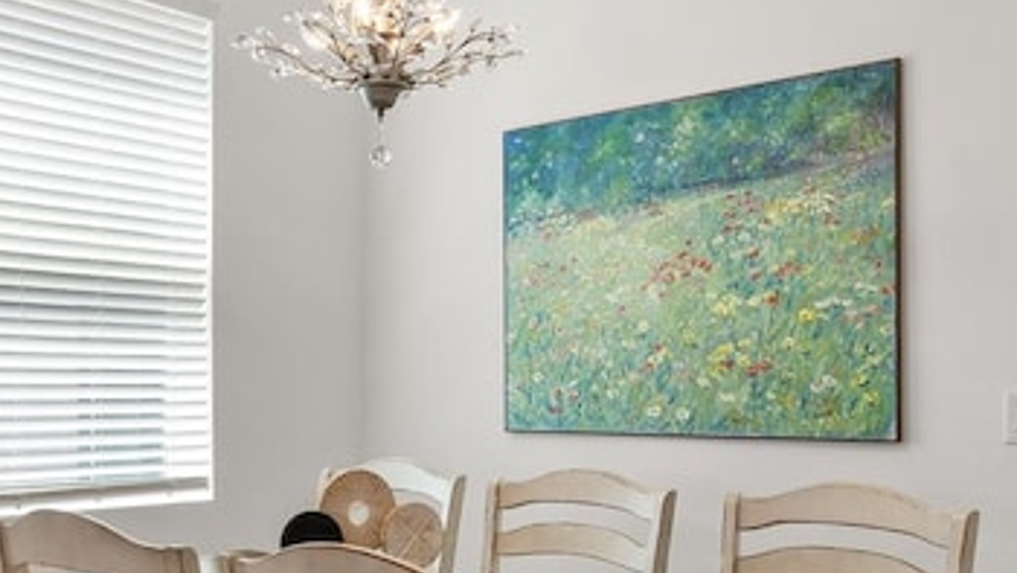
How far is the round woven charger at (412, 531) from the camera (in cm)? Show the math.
Opposite edges: (421, 502), (422, 568)
Actual size ≈ 12.6 cm
Apparent size = √((422 - 421)² + (568 - 502)²) = 66 px
Focal length ≈ 1130 px
Distance = focal length · actual size / apparent size = 1130 · 12.6 / 66 = 215.7 cm
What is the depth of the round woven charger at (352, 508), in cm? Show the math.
Opposite edges: (357, 467), (357, 545)
Actual size ≈ 15.1 cm
Apparent size = 545 - 467 = 78 px
Distance = focal length · actual size / apparent size = 1130 · 15.1 / 78 = 218.8 cm
